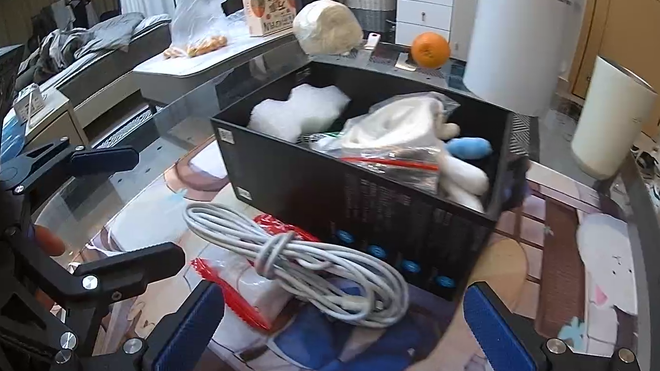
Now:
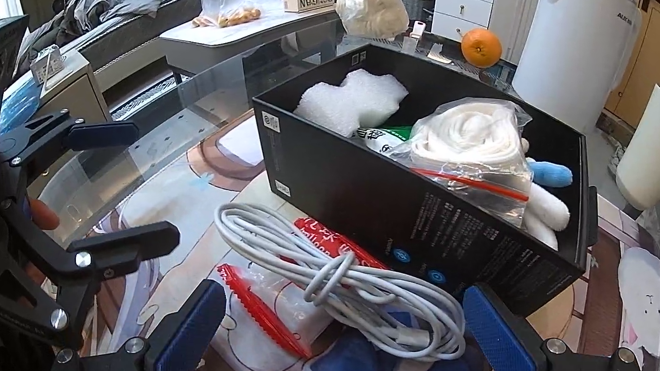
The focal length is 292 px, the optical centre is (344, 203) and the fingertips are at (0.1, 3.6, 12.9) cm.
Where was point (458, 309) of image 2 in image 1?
[395, 275]
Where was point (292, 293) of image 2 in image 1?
[252, 274]
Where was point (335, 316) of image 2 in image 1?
[287, 289]
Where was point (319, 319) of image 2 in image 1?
[278, 296]
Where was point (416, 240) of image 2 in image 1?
[351, 219]
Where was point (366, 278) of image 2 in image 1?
[304, 248]
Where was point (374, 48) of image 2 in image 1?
[317, 64]
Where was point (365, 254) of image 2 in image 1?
[316, 240]
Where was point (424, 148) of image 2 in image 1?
[350, 140]
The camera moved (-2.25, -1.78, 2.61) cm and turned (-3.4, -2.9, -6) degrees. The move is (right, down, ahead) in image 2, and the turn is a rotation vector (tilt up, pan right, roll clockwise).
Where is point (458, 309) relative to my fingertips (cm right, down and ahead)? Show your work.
Same point in image 1: (395, 275)
Lens distortion: too large to triangulate
Depth by eye ≈ 11.8 cm
Right of the camera ≈ 5.1 cm
Down from the camera ≈ 4.8 cm
Offset = (right, down, depth) - fingertips = (5.1, 4.8, 11.8) - (0.1, 3.6, 12.9) = (5.0, 1.2, -1.1) cm
If I closed now, would that point be between the fingertips? no
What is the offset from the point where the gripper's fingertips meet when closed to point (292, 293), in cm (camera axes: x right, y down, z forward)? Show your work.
Same point in image 1: (252, 274)
Lens distortion: small
Without the rotation = (252, 274) rotated by (3.4, 2.9, 6) degrees = (263, 246)
Parallax in y = 246 - 293 = -47 px
Pixels from centre = 246 - 203 = 43 px
Depth = (focal length * move down - pixels from centre * move ahead) / parallax = (292 * (-1.78) - 43 * 2.61) / (-47) = (-519.76 - 112.23) / (-47) = -631.99 / (-47) = 13.4 cm
Right of the camera ≈ -2.5 cm
Down from the camera ≈ 4.3 cm
Offset = (right, down, depth) - fingertips = (-2.5, 4.3, 13.4) - (0.1, 3.6, 12.9) = (-2.6, 0.7, 0.5) cm
If I closed now, would that point be between the fingertips? maybe
